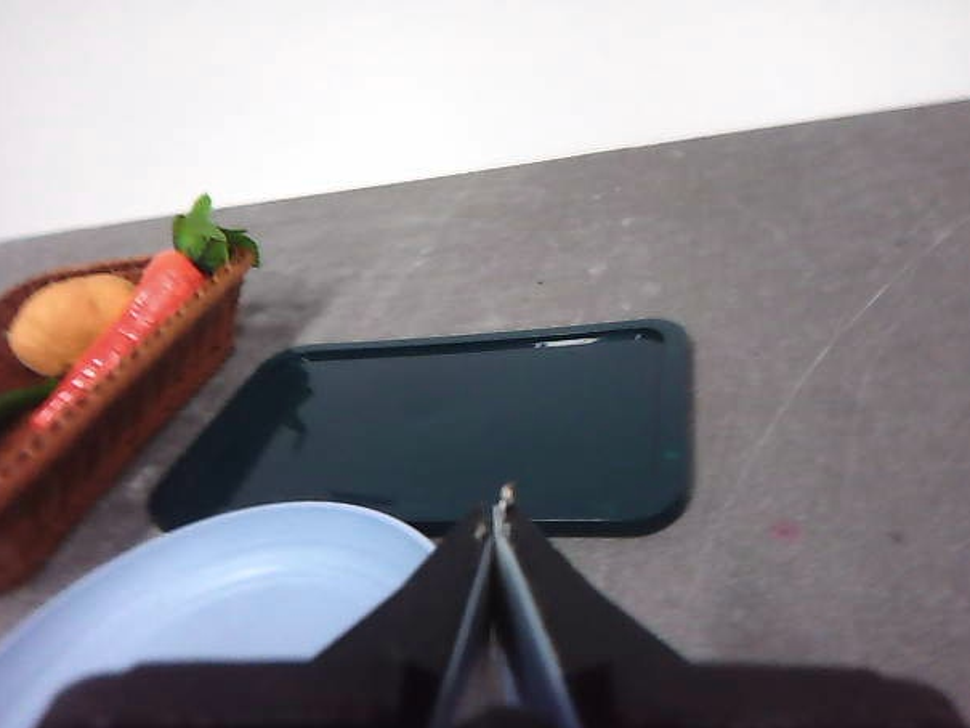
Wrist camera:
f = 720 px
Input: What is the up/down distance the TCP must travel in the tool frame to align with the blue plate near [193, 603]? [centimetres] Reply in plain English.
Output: Looking through the wrist camera, the vertical separation between the gripper's forward line and the blue plate is 12.2cm down.
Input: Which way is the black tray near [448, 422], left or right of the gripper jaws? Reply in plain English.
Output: To bring the tool in line with the black tray, nudge it left.
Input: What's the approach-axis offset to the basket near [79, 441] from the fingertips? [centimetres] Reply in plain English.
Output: Counting only the direction the gripper points, the basket is ahead of the jaw tips by 21.3cm.
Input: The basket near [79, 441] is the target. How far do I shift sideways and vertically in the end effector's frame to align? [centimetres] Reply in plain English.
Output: In the gripper's frame, pointing the fingers straight at the basket near [79, 441] calls for a shift of 20.0cm to the left and 8.1cm down.
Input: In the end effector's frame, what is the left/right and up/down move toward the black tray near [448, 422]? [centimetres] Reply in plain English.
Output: The in-plane displacement from the gripper axis to the black tray near [448, 422] amounts to 2.4cm to the left and 8.1cm down.
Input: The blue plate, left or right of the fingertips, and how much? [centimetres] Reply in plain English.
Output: The lateral shift required before the jaws line up with the blue plate is 12.5cm to the left.
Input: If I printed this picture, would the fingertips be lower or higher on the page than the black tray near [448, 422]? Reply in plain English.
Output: The fingertips are lower in the picture.
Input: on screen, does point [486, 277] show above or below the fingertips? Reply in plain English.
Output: Point [486, 277] appears above the fingertips in the picture.
